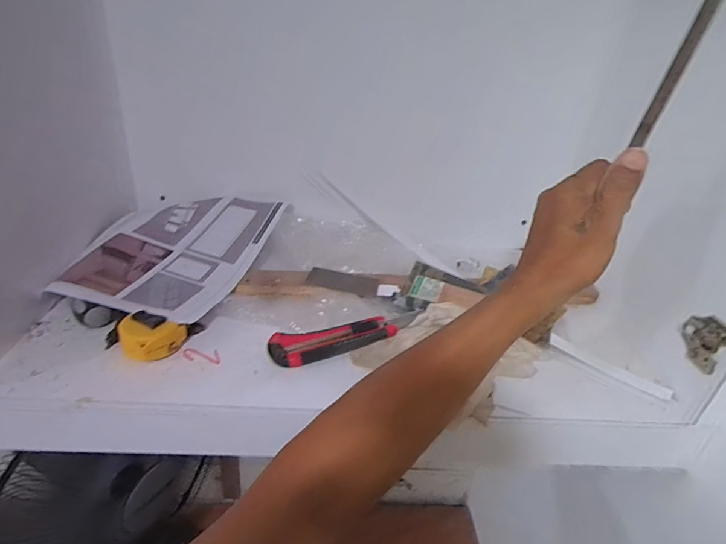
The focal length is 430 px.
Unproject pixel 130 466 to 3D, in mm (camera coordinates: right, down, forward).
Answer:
(-375, 313, 689)

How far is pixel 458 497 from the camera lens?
45.64 inches

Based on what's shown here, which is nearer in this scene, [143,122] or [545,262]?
[545,262]

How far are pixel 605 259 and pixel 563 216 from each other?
0.047 m

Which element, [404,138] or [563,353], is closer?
[563,353]

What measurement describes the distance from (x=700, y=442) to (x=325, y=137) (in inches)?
23.98

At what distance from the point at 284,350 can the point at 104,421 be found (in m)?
0.177

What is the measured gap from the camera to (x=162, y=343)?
1.434ft

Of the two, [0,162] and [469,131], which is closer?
[0,162]

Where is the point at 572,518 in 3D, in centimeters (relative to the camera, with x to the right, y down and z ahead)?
(32.6, 38.4, 66.6)

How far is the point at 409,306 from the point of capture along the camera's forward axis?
0.521m

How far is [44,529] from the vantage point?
63.3 centimetres

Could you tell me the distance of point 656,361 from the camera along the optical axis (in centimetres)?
49.7

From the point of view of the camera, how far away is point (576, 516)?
659mm

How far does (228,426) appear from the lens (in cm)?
41.2

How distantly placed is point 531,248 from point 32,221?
23.76 inches

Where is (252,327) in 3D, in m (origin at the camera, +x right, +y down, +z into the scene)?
(-0.128, 0.064, 0.497)

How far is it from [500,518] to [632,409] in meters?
0.618

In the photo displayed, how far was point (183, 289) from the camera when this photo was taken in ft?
1.684

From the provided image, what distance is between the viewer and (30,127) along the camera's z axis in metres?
0.399

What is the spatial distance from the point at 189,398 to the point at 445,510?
0.989 m

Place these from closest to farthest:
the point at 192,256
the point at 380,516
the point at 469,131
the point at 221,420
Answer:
1. the point at 221,420
2. the point at 192,256
3. the point at 469,131
4. the point at 380,516

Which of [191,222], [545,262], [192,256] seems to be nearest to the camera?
[545,262]
